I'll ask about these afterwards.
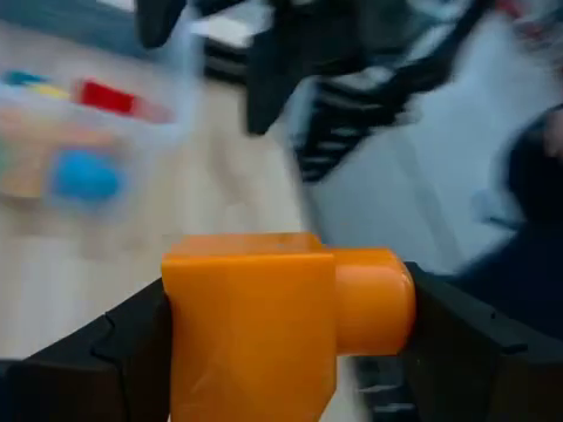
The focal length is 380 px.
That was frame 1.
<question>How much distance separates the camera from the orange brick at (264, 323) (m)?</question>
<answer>About 0.083 m</answer>
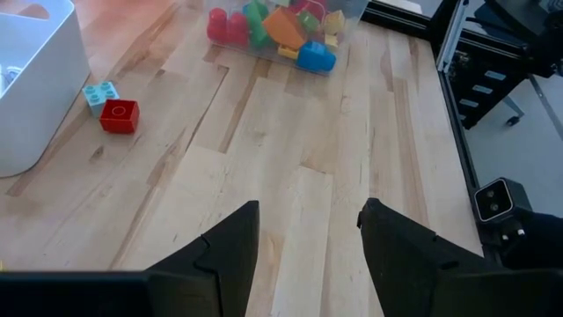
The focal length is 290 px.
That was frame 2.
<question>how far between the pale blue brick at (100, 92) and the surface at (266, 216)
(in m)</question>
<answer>About 0.238 m</answer>
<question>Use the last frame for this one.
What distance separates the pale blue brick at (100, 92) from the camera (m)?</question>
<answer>About 0.325 m</answer>
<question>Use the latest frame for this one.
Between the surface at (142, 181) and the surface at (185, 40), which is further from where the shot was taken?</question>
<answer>The surface at (185, 40)</answer>
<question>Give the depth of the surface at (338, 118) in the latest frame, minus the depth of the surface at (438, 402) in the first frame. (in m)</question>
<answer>0.331 m</answer>
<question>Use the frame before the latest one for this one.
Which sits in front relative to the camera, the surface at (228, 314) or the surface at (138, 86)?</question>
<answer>The surface at (228, 314)</answer>
